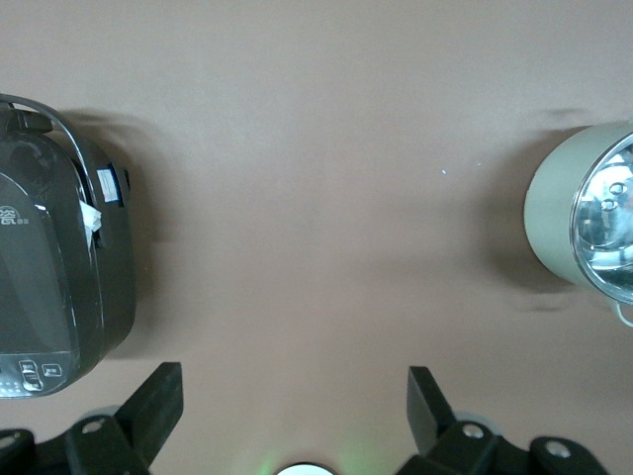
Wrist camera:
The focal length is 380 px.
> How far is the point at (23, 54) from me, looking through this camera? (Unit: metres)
That's 0.572 m.
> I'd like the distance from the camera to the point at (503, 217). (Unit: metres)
Estimated at 0.614 m.
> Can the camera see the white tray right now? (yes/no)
no
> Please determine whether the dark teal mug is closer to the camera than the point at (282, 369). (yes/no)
This image doesn't seem to have a dark teal mug in it.
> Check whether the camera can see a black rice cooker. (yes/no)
yes
